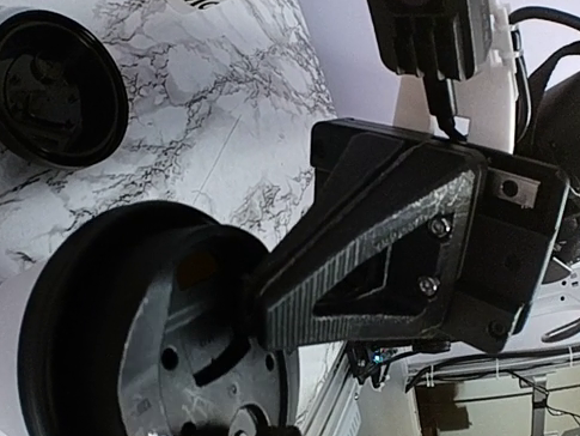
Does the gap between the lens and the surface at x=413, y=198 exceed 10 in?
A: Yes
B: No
B
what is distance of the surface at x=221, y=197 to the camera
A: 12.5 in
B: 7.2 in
A
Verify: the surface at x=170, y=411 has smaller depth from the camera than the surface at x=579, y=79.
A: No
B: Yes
B
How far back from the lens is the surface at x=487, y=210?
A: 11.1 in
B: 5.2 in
B
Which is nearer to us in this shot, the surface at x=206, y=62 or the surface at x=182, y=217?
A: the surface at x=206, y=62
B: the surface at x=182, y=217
B
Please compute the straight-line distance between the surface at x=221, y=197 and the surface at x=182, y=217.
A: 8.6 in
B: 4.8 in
A
